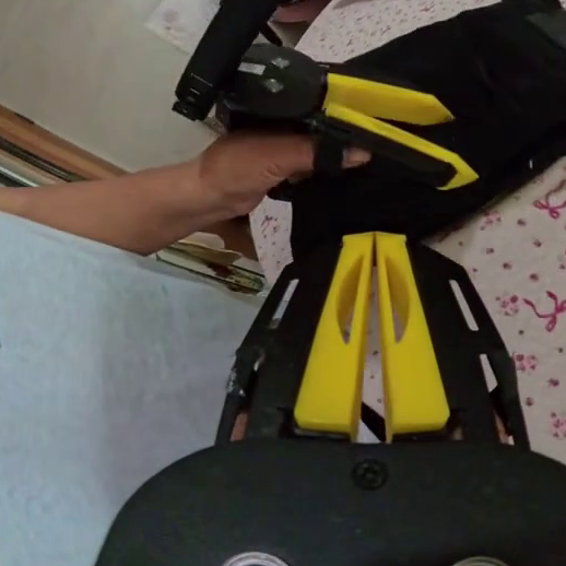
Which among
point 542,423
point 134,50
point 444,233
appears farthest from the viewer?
point 134,50

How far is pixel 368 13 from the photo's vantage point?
521mm

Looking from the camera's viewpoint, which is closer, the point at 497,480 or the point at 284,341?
the point at 497,480

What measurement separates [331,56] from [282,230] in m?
0.44

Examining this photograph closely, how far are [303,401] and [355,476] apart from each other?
22 mm

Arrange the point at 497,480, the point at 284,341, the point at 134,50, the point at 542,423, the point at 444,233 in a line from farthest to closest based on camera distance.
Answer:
the point at 134,50 > the point at 444,233 > the point at 542,423 > the point at 284,341 > the point at 497,480

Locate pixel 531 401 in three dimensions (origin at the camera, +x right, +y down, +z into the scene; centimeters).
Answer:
(17.9, 9.9, 17.2)

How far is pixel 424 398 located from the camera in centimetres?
6.2

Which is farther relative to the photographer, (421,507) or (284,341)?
(284,341)

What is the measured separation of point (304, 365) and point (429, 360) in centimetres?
3.1

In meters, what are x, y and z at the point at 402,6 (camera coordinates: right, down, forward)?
(0.211, -0.571, 0.430)

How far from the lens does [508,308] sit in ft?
0.66

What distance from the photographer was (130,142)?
190.3 centimetres

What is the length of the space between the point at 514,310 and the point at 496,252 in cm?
5.4

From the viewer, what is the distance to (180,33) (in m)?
1.58

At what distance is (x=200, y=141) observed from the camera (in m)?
2.04

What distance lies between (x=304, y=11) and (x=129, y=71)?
47.07 inches

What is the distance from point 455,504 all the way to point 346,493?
0.02 meters

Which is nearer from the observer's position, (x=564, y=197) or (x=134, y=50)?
(x=564, y=197)

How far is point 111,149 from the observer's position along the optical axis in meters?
1.89

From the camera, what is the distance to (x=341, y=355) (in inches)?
2.97

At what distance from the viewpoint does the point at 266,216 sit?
1.847 ft

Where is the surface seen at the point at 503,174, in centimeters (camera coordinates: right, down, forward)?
(18.4, -9.1, 20.2)
